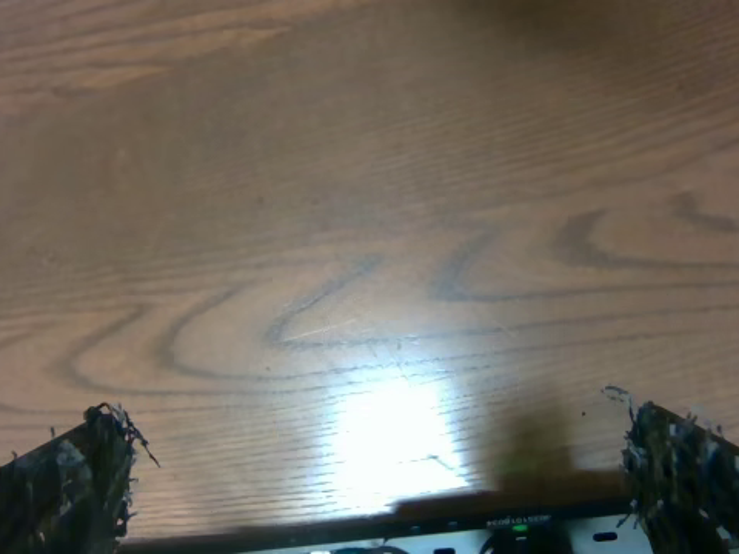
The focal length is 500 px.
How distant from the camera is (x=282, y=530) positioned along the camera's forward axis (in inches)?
16.18

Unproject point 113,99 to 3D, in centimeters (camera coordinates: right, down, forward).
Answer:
(-20.6, -14.3, 39.7)

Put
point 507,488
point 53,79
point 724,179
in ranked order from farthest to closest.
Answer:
point 53,79 > point 507,488 > point 724,179

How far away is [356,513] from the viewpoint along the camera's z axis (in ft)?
1.307

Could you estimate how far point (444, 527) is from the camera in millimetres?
370

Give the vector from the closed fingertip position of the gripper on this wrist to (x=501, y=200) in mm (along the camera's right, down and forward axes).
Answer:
(95, -89, 261)

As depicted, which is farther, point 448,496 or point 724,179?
point 448,496

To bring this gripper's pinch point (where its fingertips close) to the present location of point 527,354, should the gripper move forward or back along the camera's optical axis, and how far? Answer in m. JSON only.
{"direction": "forward", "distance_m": 0.268}

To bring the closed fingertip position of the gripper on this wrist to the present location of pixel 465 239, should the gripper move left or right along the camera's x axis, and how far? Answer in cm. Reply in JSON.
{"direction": "right", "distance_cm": 7.1}

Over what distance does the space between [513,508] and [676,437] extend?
33.5cm

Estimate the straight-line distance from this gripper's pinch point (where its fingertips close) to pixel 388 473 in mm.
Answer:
319

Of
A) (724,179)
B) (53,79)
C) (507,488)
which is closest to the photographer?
(724,179)

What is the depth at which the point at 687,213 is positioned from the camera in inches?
13.24

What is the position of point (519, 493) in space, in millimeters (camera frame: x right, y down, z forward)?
(113, 162, 374)

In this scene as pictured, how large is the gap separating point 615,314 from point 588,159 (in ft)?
0.361

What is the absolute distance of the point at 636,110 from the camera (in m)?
0.335

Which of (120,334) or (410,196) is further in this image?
(120,334)

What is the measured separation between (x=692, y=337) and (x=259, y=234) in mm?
320

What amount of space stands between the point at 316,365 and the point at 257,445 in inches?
3.37

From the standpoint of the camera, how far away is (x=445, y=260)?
36.7 centimetres

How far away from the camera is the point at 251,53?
1.231ft

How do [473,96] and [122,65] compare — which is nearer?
[473,96]

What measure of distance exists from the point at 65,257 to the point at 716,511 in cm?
46.6

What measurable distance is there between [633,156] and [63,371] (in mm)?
483

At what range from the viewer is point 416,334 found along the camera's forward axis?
1.232 ft

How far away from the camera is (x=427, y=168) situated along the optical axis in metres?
0.362

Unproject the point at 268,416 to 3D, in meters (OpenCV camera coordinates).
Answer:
(-0.081, 0.112, 0.402)
